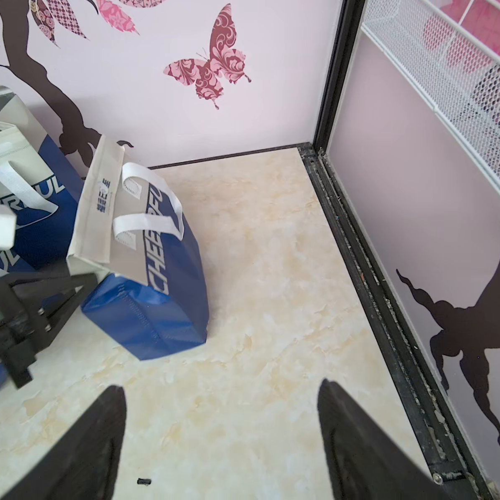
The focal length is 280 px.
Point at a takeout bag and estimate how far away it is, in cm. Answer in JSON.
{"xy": [135, 243], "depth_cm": 31.6}
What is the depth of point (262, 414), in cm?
41.2
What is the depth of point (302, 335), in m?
0.470
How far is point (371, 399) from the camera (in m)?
0.412
